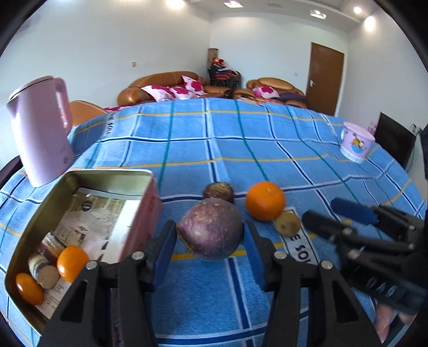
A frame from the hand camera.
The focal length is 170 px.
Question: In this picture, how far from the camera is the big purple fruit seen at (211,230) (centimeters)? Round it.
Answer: 10

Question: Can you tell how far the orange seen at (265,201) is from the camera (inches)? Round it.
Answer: 6

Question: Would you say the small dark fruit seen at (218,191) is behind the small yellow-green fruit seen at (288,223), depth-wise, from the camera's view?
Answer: yes

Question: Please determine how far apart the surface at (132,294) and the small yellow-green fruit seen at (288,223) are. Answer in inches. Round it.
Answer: 6

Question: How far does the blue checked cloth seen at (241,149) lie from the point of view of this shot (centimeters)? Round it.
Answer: 29

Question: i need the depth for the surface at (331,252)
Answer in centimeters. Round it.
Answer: 13

